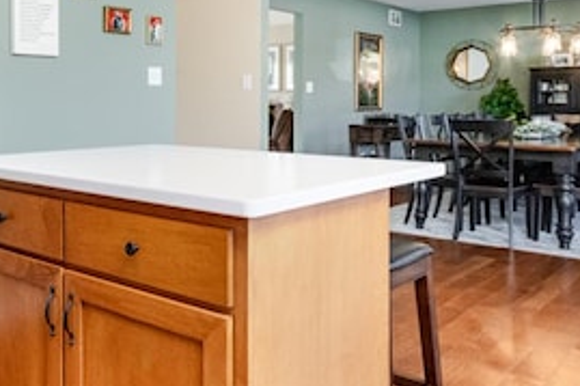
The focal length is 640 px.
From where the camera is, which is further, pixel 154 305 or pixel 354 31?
pixel 354 31

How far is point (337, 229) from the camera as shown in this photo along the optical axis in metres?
1.42

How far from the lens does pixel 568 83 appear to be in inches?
310

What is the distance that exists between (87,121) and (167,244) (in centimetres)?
243

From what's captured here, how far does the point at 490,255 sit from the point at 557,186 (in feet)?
2.49

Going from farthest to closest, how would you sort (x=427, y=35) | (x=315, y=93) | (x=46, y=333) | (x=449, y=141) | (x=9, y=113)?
(x=427, y=35) → (x=315, y=93) → (x=449, y=141) → (x=9, y=113) → (x=46, y=333)

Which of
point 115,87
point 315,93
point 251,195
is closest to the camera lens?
point 251,195

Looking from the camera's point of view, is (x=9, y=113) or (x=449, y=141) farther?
(x=449, y=141)

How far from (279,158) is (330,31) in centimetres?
574

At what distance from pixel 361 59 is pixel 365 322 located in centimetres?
663

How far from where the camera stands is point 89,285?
1.39 meters

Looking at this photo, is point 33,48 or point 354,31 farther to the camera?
point 354,31

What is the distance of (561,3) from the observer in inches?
325

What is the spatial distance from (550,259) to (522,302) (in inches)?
41.4

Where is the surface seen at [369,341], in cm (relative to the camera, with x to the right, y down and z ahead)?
(16, 33, 160)

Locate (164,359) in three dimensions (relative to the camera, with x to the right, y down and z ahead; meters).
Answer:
(-0.26, 0.33, 1.31)

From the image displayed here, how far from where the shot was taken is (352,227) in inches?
58.3

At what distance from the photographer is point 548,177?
5.56 metres

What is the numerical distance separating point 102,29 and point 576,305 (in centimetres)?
281

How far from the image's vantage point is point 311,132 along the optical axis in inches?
278

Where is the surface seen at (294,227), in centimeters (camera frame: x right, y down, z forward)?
(0, 6, 128)

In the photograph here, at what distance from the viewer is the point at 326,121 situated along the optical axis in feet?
24.0

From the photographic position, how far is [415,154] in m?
5.69
